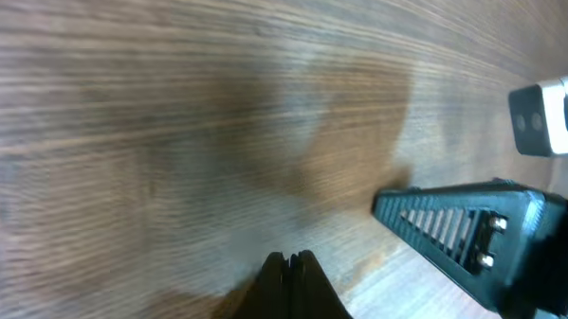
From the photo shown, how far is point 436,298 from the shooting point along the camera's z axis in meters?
0.305

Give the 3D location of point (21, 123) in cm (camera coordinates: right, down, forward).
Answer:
(-6.5, -0.9, 7.8)

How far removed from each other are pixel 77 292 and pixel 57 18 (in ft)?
0.251

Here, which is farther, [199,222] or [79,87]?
[199,222]

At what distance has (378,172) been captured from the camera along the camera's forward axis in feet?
0.624

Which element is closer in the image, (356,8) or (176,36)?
(176,36)

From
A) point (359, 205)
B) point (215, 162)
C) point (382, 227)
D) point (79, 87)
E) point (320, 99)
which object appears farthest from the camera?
point (382, 227)

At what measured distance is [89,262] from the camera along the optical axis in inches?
3.67

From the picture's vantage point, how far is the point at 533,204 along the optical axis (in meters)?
0.143

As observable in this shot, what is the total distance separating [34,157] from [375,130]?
0.154 meters

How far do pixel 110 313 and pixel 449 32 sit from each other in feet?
0.852

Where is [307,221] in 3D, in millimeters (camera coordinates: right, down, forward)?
(12, 31, 154)

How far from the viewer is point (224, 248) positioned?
0.124 meters

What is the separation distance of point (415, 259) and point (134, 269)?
0.224m

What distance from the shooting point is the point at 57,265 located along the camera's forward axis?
0.088 metres

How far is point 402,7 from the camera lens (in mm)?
176

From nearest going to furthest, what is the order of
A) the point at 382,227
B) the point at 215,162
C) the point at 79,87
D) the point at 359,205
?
the point at 79,87 → the point at 215,162 → the point at 359,205 → the point at 382,227

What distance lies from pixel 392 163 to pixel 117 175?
160 millimetres

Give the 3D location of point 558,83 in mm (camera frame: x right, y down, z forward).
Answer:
(140, -39, 151)

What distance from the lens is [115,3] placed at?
86 mm

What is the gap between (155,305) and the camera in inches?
4.30

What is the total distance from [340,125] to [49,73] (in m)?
0.119

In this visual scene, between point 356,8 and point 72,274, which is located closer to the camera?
point 72,274
